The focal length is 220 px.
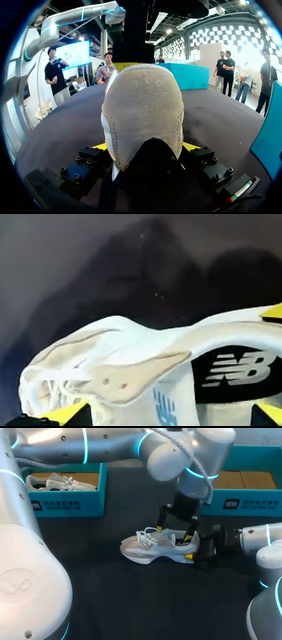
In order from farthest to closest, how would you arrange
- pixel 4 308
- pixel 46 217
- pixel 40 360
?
pixel 4 308 > pixel 46 217 > pixel 40 360

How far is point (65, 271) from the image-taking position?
0.23 m

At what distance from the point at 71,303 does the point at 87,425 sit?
0.16 meters

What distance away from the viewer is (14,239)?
26.2 centimetres

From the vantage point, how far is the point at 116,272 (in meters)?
0.21

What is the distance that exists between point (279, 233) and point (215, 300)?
0.290 feet

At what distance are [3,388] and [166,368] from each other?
32.7 cm

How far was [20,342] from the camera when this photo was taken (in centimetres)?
27.4

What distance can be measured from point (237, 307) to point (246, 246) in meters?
0.06

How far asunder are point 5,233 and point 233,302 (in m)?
0.32

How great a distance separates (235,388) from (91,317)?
0.15 meters

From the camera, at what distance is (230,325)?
4.51 inches

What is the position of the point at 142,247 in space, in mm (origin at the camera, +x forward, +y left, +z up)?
(204, 0, 69)

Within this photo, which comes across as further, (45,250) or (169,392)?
(45,250)

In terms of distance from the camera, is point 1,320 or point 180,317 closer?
point 180,317

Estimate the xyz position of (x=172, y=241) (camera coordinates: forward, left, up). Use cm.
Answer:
(19.4, -2.8, 7.2)

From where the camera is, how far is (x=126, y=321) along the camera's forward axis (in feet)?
0.69

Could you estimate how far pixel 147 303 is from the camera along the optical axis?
208 millimetres

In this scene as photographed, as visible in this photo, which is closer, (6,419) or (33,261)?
(33,261)

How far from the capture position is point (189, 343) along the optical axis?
116 mm

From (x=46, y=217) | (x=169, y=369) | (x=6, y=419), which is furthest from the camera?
(x=6, y=419)

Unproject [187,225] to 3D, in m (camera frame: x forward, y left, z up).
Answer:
(0.188, -0.040, 0.088)

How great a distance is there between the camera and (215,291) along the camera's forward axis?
0.19 metres
